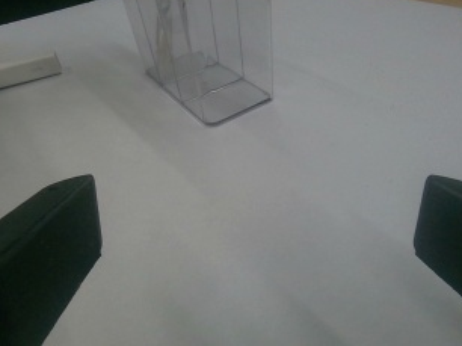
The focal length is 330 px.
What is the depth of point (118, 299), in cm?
14.2
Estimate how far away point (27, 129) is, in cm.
26.0
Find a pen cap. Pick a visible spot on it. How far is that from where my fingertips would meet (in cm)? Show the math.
Where the fingertips would meet: pixel (247, 183), depth ≈ 11.2 cm
Pen cap: pixel (6, 74), depth ≈ 31.7 cm
Forward = object depth - fingertip depth = 31.7 - 11.2 = 20.5 cm
Right of the fingertips ≈ -21.8 cm
Down from the fingertips ≈ -9.4 cm
Distance = √(forward² + right² + down²) = √(20.5² + (-21.8)² + (-9.4)²) = 31.4 cm
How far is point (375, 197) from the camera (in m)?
0.168
